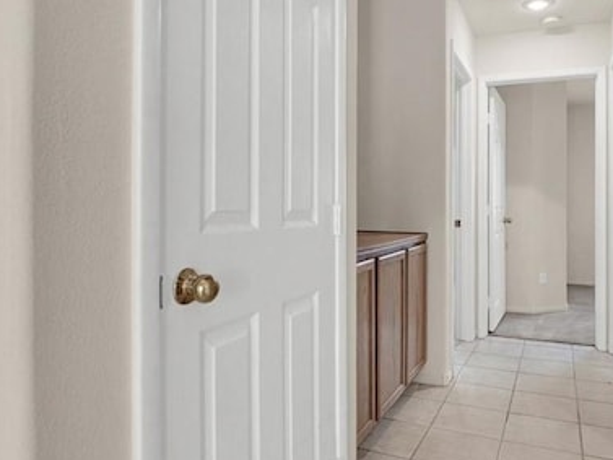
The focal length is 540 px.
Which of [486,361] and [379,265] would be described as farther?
[486,361]

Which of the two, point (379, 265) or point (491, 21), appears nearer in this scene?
point (379, 265)

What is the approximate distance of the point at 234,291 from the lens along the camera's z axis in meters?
1.15

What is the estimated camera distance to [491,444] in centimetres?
248

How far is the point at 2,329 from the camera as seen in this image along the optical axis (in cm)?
72

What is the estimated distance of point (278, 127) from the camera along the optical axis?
130cm

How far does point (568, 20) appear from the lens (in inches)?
148

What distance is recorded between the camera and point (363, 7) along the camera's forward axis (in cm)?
340

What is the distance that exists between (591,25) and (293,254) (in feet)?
11.9

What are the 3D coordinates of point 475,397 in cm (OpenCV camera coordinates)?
(97, 95, 308)

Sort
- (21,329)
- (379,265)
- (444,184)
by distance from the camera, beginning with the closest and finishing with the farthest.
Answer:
(21,329) < (379,265) < (444,184)

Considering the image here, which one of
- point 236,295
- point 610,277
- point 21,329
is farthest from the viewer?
point 610,277

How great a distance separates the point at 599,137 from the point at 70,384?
4.10m

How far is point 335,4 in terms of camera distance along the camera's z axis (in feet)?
5.25

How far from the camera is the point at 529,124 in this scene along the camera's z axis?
5.29 metres

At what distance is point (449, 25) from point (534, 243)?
9.39 feet

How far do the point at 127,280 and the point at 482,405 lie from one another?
259cm

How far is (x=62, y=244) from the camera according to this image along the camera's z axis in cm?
75

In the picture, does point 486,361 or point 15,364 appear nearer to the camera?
point 15,364

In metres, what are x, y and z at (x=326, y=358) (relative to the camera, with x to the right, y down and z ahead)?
(0.06, 0.37, 1.60)

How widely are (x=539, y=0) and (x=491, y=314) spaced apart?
8.27 ft

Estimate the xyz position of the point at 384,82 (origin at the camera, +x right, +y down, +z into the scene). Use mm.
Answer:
(498, -942, 3324)

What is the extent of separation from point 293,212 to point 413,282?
67.8 inches
